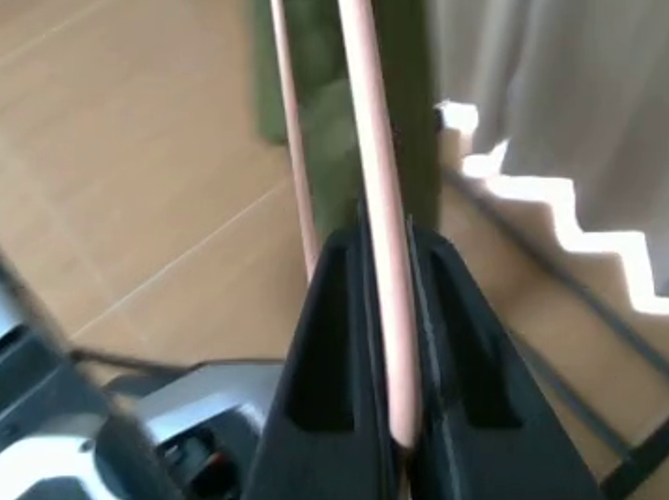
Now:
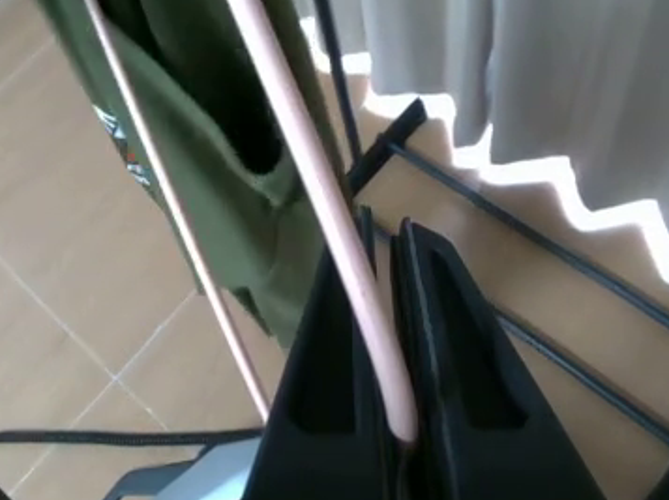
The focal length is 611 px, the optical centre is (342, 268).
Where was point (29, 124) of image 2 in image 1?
[81, 63]
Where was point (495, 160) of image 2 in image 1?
[504, 171]
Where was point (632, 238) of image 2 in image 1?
[612, 264]
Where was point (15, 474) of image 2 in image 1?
hidden
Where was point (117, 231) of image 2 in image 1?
[144, 173]
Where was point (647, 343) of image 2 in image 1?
[611, 359]
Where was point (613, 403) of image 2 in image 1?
[570, 406]
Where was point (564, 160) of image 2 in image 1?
[568, 182]
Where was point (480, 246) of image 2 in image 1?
[476, 246]
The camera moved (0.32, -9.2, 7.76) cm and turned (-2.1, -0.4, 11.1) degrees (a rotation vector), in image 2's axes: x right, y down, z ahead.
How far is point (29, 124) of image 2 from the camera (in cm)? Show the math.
In image 1: (81, 63)
Lens distortion: small
With the camera's turn undone = (81, 63) rotated by (2.1, 0.4, -11.1) degrees = (46, 93)
Shift in y = 93 - 124 = -31 px
Pixels from centre = 93 - 268 = -175 px
Depth = (focal length × move down - pixels from centre × move ahead) / shift = (611 × (-9.2) - (-175) × 7.76) / (-31) = (-5621.2 - (-1358)) / (-31) = -4263.2 / (-31) = 137.5 cm
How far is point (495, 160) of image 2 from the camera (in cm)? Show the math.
In image 1: (504, 171)
Lens distortion: small
With the camera's turn undone = (504, 171) rotated by (2.1, 0.4, -11.1) degrees = (486, 118)
Shift in y = 118 - 160 = -42 px
Pixels from centre = 118 - 268 = -150 px
Depth = (focal length × move down - pixels from centre × move ahead) / shift = (611 × (-9.2) - (-150) × 7.76) / (-42) = (-5621.2 - (-1164)) / (-42) = -4457.2 / (-42) = 106.1 cm
